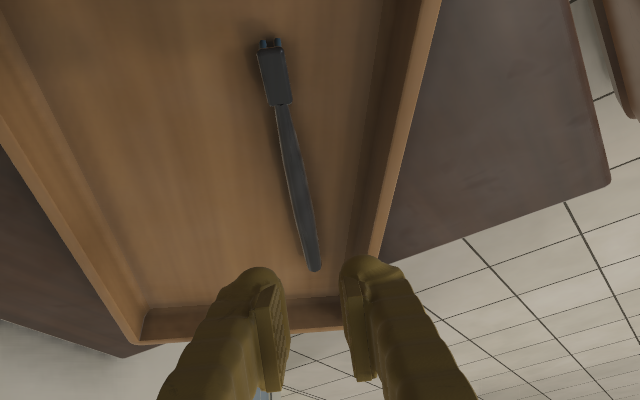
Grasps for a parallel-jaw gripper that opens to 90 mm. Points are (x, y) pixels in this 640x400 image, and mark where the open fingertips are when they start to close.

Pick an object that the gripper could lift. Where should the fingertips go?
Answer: [[265, 179], [328, 169]]

